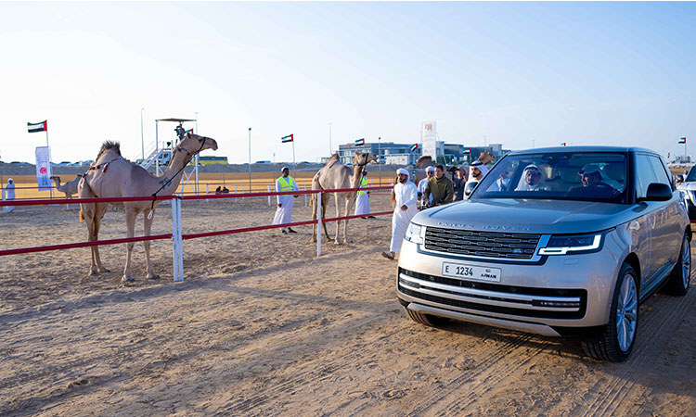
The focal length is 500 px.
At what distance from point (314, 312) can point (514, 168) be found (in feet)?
9.73

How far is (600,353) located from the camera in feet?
13.8

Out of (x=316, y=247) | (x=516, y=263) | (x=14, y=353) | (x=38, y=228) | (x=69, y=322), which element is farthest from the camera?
(x=38, y=228)

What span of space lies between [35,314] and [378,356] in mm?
4340

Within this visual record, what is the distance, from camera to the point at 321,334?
205 inches

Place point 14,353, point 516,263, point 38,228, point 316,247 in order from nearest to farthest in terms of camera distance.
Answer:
point 516,263 → point 14,353 → point 316,247 → point 38,228

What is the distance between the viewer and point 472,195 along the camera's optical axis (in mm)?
5848

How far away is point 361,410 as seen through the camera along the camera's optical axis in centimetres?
350

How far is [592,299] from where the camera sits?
3.86 metres

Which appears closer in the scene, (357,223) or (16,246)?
(16,246)

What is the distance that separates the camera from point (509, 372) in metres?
4.17

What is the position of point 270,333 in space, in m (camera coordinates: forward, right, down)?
(5.26, -0.82, 1.31)

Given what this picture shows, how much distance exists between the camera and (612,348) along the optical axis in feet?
13.6

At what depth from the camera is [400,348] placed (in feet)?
15.5

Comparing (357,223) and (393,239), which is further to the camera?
(357,223)

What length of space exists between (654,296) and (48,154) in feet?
84.1

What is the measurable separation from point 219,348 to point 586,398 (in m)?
3.19

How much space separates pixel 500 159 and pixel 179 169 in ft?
18.7

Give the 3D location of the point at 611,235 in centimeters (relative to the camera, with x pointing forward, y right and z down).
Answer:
(411, 217, 23)

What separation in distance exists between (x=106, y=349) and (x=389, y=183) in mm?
41991

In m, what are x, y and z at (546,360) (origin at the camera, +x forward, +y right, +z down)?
(4.40, 1.75, 1.35)

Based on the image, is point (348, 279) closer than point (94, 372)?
No

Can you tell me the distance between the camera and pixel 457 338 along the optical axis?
4992 millimetres
